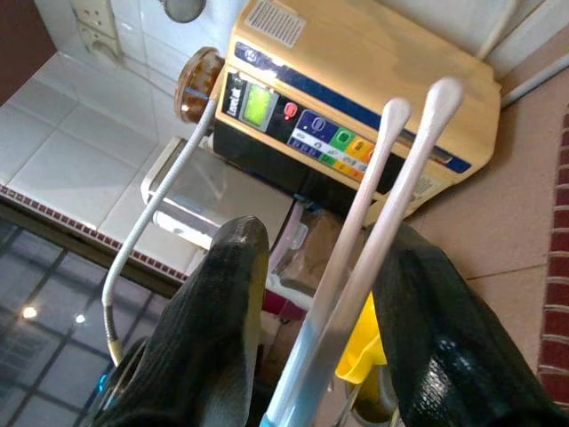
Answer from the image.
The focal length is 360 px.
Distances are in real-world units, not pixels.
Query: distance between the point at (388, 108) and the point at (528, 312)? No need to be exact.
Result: About 22 cm.
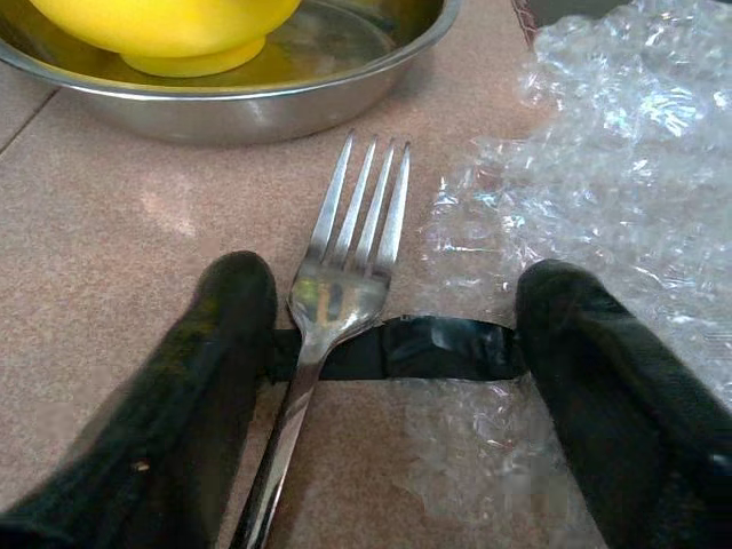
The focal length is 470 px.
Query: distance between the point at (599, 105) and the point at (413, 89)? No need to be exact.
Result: About 7 cm.
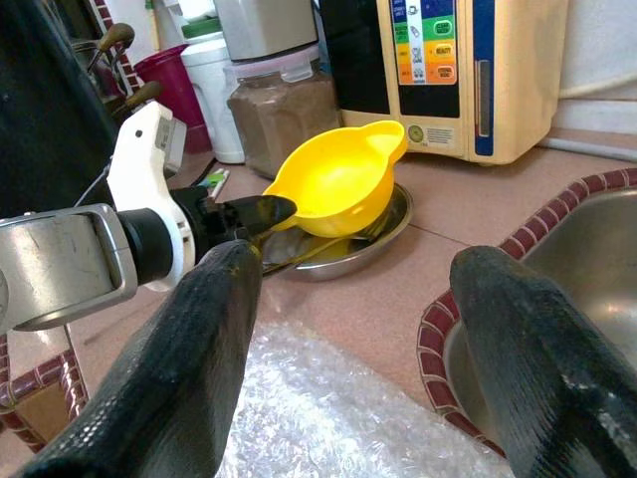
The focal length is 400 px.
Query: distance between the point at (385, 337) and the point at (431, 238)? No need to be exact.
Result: About 12 cm.
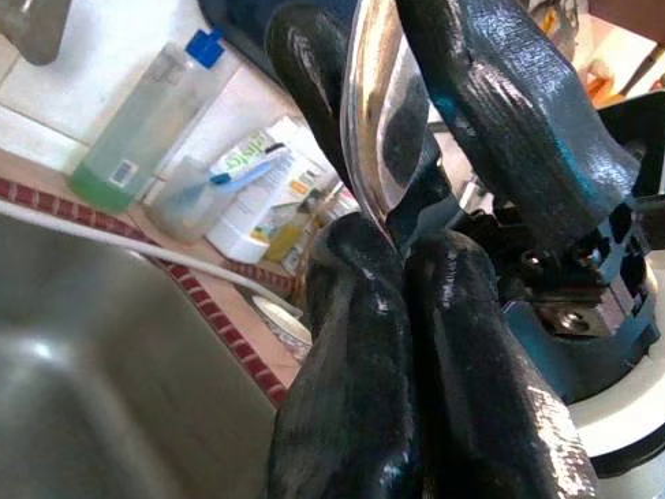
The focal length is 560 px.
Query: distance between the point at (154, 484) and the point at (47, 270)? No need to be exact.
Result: About 21 cm.
